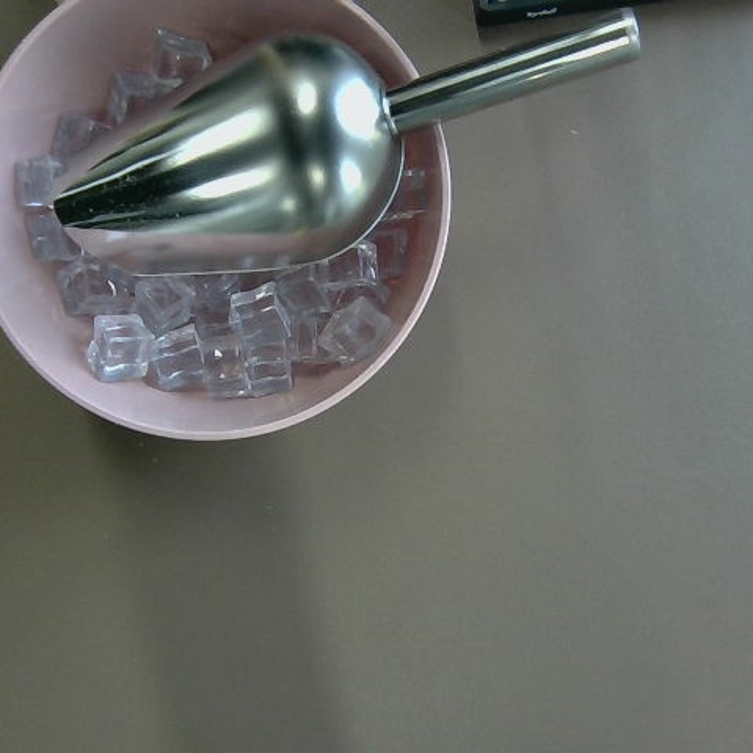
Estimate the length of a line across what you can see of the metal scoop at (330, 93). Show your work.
Actual span ≈ 7.0 cm
Edge pixels: (293, 37), (394, 190)
Span in pixels = √((394 − 293)² + (190 − 37)²) = 183 px
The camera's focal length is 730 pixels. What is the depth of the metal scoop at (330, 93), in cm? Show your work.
Depth = focal length × actual span / span in pixels = 730 × 7.0 / 183 = 27.9 cm
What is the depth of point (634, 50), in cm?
26.0
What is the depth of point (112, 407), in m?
0.30
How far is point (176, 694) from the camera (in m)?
0.39
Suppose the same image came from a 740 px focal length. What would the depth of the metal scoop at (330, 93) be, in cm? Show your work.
Depth = focal length × actual span / span in pixels = 740 × 7.0 / 183 = 28.3 cm
